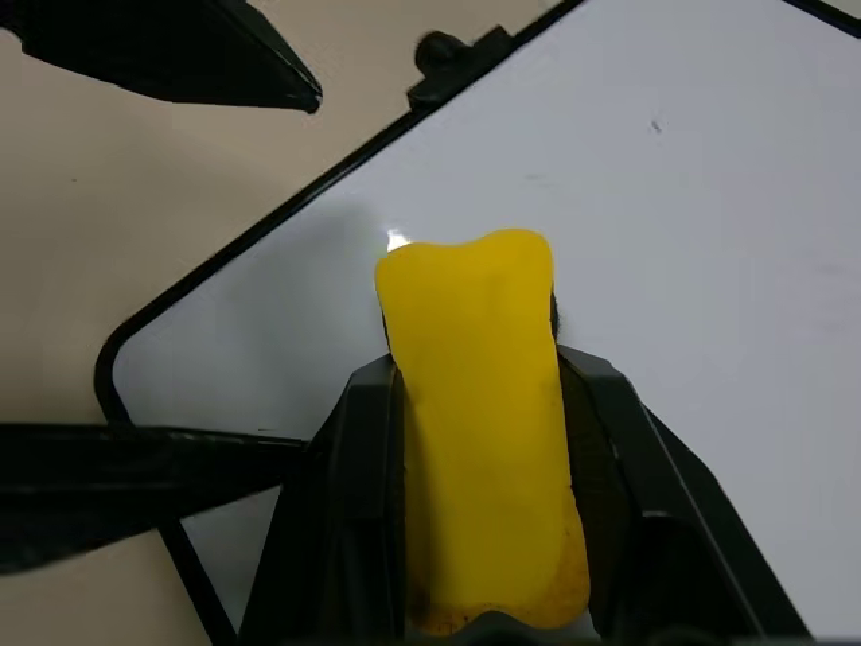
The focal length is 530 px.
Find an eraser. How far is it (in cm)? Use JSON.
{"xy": [476, 405], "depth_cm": 8.8}
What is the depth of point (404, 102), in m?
0.135
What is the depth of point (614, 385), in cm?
7.9
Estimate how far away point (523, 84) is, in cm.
13.6
